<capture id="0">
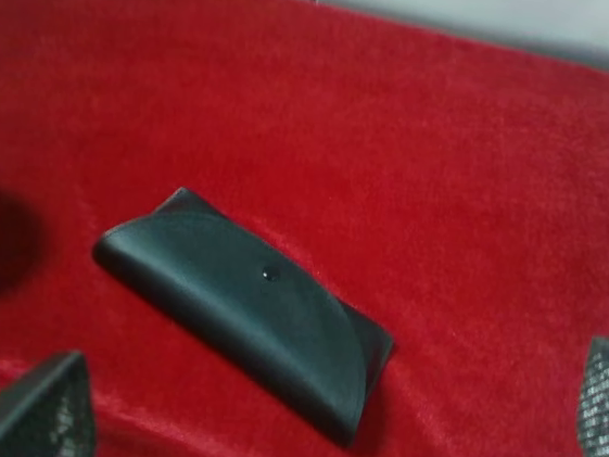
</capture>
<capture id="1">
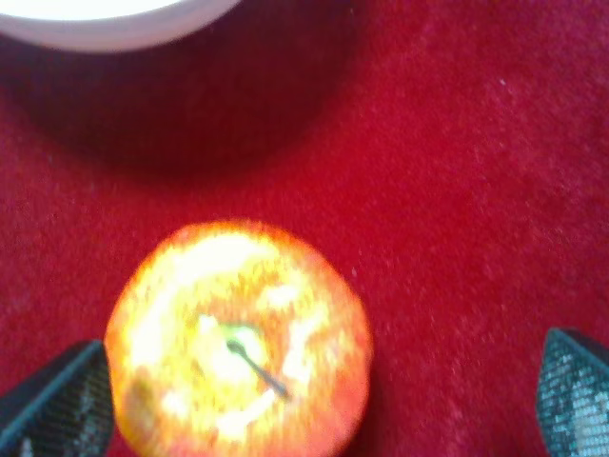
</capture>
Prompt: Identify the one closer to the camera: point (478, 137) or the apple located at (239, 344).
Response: The apple located at (239, 344).

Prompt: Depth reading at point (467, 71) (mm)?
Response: About 230 mm.

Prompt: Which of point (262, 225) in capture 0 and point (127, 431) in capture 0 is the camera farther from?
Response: Point (262, 225) in capture 0.

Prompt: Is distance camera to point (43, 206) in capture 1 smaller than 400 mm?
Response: Yes.

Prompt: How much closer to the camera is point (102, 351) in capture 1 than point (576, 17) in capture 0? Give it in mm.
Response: 399 mm.

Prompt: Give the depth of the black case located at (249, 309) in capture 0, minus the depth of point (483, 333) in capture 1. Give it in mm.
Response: 139 mm.

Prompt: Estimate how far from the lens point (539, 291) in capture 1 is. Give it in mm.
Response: About 223 mm.

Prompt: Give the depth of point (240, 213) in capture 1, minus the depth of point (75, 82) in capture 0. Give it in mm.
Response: -229 mm.

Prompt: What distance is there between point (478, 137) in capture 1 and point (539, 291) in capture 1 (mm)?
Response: About 64 mm.

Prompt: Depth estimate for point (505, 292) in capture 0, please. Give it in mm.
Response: About 428 mm.

